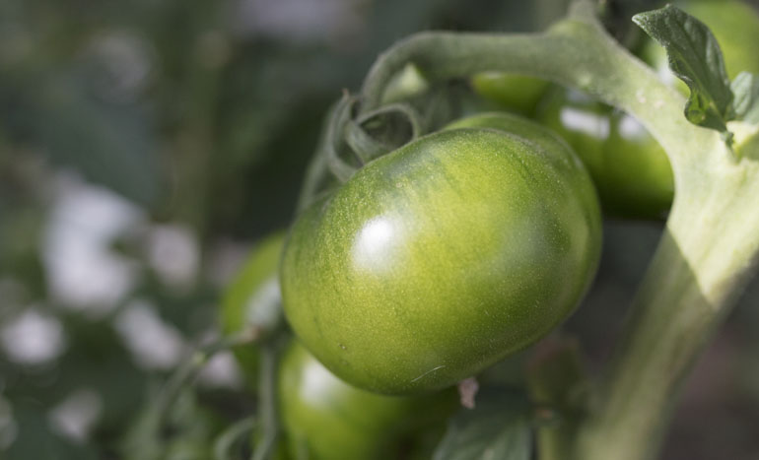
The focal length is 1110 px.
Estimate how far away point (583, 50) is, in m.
0.233
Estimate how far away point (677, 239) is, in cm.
22.7
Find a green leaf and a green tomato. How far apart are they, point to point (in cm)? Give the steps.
Green leaf: at (693, 64), depth ≈ 21.8 cm
Green tomato: at (443, 257), depth ≈ 20.7 cm
Gap across the image ≈ 6.2 cm
Depth gap = 21.8 - 20.7 = 1.1 cm
Distance = √(gap across the image² + depth gap²) = √(6.2² + 1.1²) = 6.3 cm
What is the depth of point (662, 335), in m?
0.232
